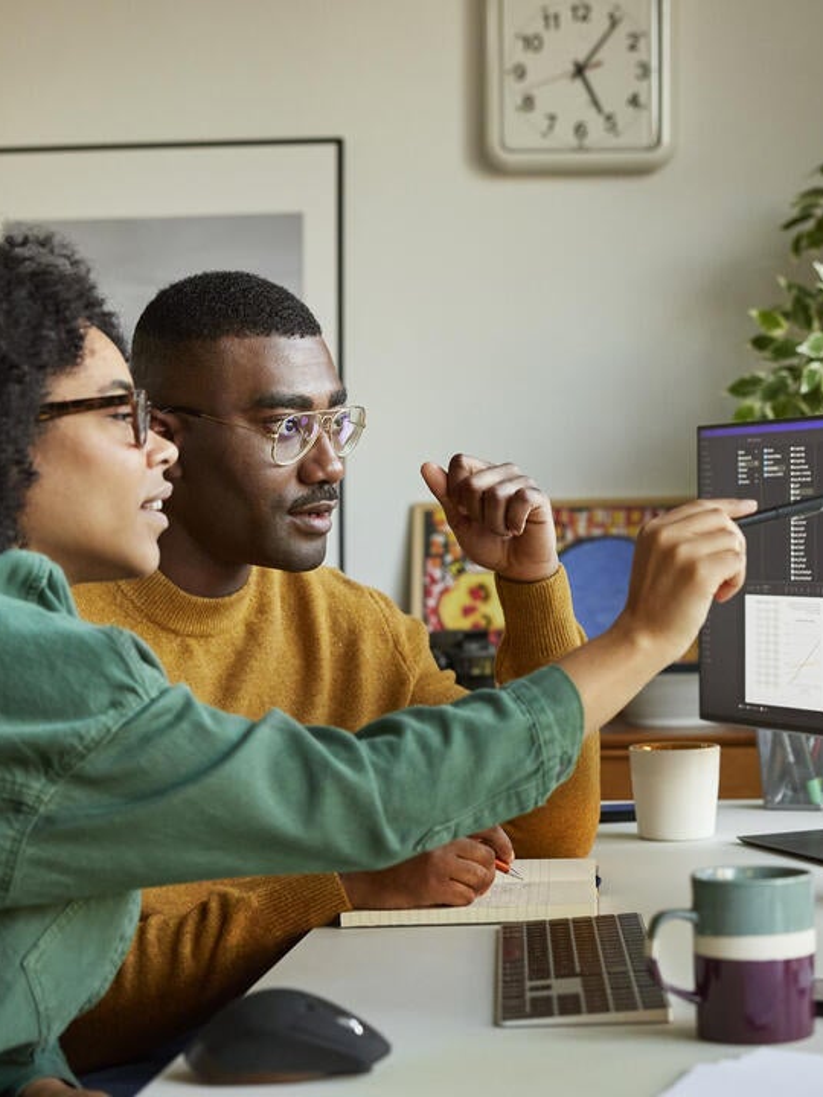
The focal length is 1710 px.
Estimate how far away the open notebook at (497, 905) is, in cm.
137.0
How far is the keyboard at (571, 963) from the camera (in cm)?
112.7
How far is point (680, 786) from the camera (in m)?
1.734
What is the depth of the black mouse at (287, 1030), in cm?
94.1
